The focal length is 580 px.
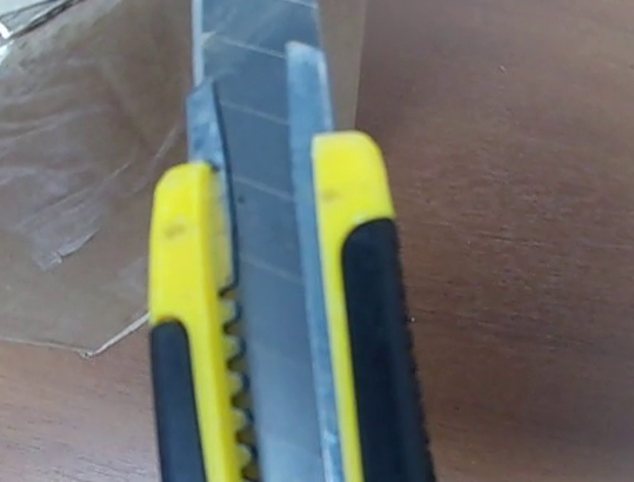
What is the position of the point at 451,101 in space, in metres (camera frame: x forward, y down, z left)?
(0.244, -0.062, -0.057)

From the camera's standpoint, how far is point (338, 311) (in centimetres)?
6.1

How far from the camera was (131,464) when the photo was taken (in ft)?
0.687

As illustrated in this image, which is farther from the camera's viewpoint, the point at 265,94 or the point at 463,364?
the point at 463,364

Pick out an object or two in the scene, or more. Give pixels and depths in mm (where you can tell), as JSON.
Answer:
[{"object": "yellow-and-black knife", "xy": [371, 402], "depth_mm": 58}, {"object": "clear tape", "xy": [13, 141]}]

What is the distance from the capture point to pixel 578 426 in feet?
0.682

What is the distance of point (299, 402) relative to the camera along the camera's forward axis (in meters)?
0.062

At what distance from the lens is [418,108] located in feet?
0.799

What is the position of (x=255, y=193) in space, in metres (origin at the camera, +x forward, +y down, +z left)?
(0.069, -0.006, 0.007)

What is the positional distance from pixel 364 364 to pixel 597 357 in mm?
194

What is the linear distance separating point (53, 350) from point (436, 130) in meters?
0.186

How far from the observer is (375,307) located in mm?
60

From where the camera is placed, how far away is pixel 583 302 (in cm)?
22.1

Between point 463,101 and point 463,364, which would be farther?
point 463,101

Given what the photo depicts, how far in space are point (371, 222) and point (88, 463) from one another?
0.199m

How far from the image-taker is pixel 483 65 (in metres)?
0.249

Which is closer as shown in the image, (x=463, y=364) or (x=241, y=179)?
(x=241, y=179)
